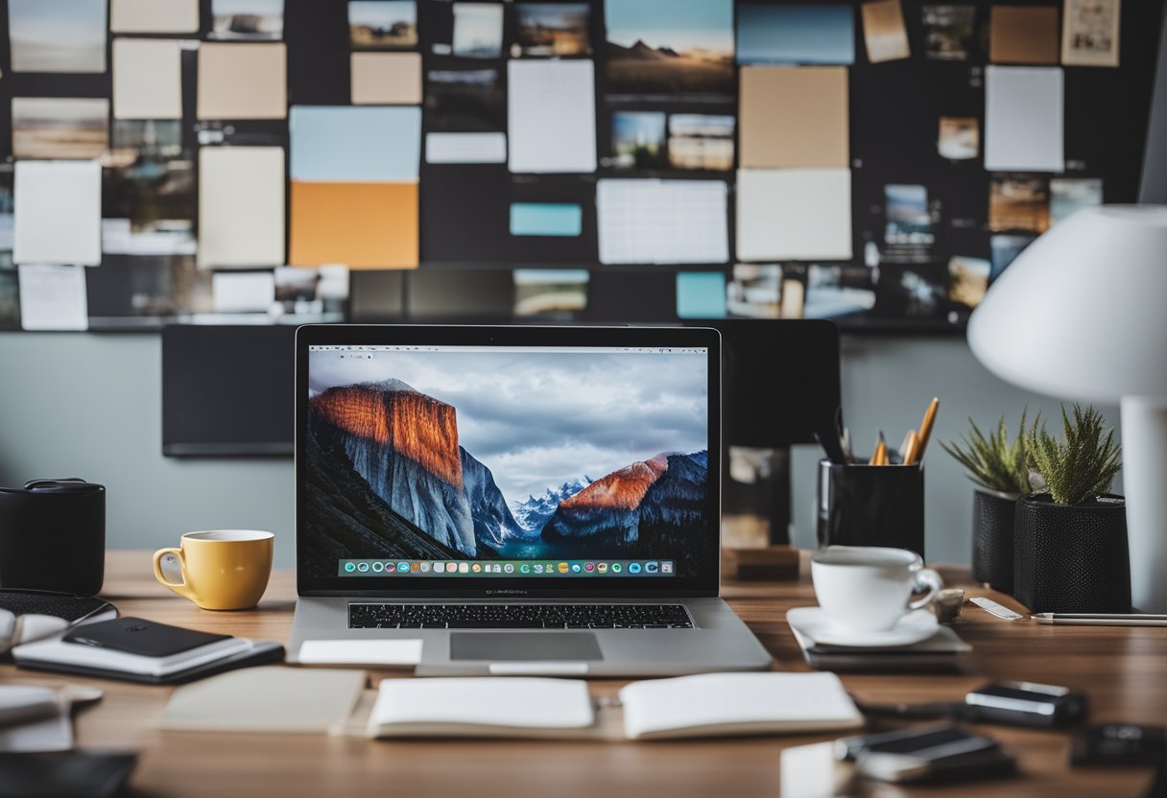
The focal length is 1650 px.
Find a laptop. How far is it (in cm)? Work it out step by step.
Pixel: (516, 500)
Edges: (296, 457), (719, 538)
Size in the image = sqrt((719 - 296)**2 + (538 - 457)**2) = 431 px
Real size ~ 36.1 cm
Depth = focal length * real size / size in the image = 1650 * 36.1 / 431 = 138.2 cm
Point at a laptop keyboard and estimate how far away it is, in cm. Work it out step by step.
Pixel: (517, 615)
Edges: (349, 615), (687, 618)
Size in the image = sqrt((687 - 349)**2 + (618 - 615)**2) = 338 px
Real size ~ 27.2 cm
Depth = focal length * real size / size in the image = 1650 * 27.2 / 338 = 132.8 cm
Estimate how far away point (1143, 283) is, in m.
1.27
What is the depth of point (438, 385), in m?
1.39
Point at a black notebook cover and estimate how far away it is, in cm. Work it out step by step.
Pixel: (176, 678)
Edges: (16, 667), (282, 659)
Size in the image = sqrt((282 - 16)**2 + (667 - 659)**2) = 266 px
Real size ~ 19.6 cm
Depth = focal length * real size / size in the image = 1650 * 19.6 / 266 = 121.6 cm
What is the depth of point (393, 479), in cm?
138.1
